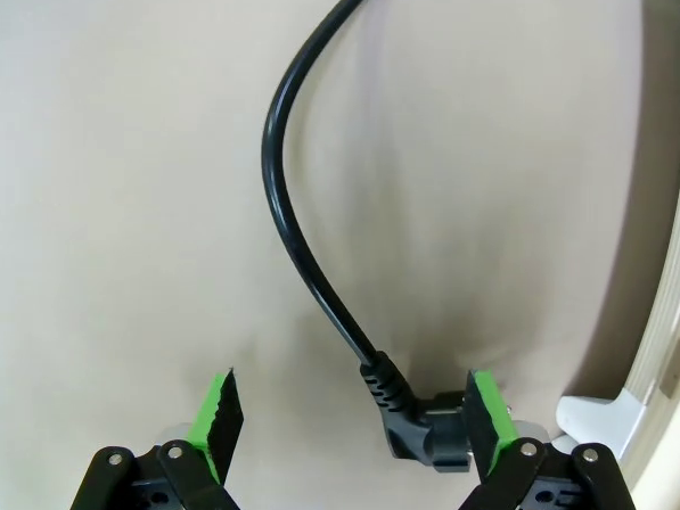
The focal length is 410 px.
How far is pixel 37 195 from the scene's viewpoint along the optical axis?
16.0 cm

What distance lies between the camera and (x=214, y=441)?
0.105 m

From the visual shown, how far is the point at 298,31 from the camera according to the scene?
0.473 feet

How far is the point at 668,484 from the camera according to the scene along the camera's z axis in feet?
0.349

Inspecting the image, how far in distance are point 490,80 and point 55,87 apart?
0.627 feet

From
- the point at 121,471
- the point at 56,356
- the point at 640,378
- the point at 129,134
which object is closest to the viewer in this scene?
the point at 121,471

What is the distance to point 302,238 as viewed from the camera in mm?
144

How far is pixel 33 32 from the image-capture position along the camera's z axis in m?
0.142

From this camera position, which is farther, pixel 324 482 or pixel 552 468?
pixel 324 482

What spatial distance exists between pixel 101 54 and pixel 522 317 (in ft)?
0.715

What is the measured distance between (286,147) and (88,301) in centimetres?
11.8

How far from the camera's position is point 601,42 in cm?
13.8

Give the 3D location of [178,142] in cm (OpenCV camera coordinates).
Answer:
(-6.5, -4.6, 15.5)

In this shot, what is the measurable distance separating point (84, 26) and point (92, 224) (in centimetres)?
9.3

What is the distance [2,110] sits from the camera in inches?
5.92

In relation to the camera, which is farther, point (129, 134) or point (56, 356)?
point (56, 356)

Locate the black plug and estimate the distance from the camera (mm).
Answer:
[422, 422], 151 mm

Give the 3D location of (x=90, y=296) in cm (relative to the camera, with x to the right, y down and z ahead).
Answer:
(-11.8, 1.9, 17.0)
